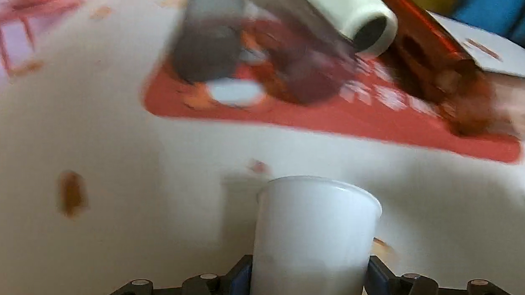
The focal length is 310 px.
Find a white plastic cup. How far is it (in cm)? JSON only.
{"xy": [314, 240], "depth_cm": 11.8}
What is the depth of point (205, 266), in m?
0.164
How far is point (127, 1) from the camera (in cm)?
33.8
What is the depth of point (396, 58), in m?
0.305
